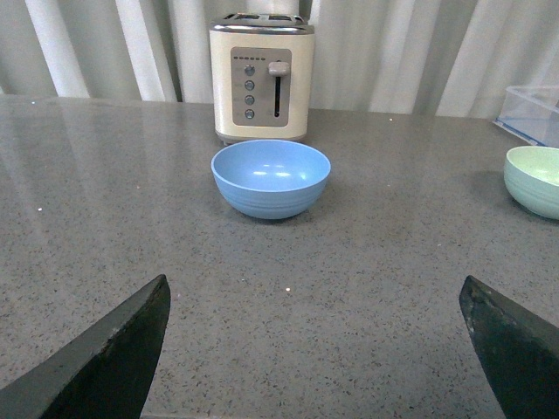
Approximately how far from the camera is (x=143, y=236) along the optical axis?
1.215ft

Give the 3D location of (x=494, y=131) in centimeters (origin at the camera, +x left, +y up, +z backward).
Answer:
(-44.7, 17.3, -71.5)

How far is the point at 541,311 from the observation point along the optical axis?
29.3cm

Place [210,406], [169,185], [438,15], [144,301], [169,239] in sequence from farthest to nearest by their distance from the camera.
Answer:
[438,15]
[169,185]
[169,239]
[210,406]
[144,301]

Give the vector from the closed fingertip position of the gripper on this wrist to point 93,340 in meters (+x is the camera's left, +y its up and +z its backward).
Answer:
(0.047, -0.005, 0.030)

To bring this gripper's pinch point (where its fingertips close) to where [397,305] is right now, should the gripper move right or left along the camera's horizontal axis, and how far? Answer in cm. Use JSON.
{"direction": "right", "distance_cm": 9.2}

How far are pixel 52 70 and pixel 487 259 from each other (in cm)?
88.8

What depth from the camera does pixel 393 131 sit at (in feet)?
2.25

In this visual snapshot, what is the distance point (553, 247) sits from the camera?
0.38 meters

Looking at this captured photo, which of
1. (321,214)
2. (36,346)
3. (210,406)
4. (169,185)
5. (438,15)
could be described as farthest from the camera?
(438,15)

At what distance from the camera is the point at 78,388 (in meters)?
0.06

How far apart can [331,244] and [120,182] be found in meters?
0.30

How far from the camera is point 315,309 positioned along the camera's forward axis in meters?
0.29

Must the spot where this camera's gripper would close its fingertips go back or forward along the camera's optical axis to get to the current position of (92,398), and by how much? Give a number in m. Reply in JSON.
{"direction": "back", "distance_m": 0.036}

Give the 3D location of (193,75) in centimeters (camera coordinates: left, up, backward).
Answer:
(18.7, 30.4, -75.8)

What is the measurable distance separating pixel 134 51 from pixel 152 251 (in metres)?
0.57

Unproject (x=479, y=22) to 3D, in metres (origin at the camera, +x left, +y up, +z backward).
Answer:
(-0.384, 0.370, -0.663)

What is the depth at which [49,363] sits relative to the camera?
0.216 ft

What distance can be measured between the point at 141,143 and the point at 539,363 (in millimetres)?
604

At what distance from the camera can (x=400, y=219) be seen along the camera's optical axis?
41.6 centimetres

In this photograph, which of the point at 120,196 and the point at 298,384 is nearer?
the point at 298,384

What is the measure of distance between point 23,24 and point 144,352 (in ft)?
3.02

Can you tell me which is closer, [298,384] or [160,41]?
[298,384]

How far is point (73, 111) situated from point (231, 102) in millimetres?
402

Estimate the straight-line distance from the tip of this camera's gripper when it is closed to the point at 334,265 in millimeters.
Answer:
243

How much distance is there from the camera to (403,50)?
700mm

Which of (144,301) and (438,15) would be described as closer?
(144,301)
